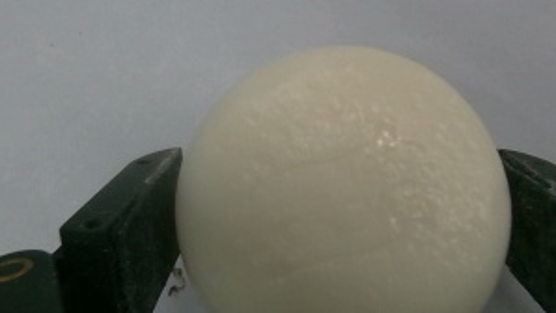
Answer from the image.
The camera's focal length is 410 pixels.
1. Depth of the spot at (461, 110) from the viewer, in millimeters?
Roughly 75 millimeters
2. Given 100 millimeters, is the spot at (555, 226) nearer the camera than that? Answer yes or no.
Yes
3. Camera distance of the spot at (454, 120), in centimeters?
Roughly 7.3 centimeters
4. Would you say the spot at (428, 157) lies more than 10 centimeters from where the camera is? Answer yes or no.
No
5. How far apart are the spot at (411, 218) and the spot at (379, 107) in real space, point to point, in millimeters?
Roughly 20 millimeters
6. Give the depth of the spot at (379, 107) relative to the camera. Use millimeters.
Roughly 72 millimeters
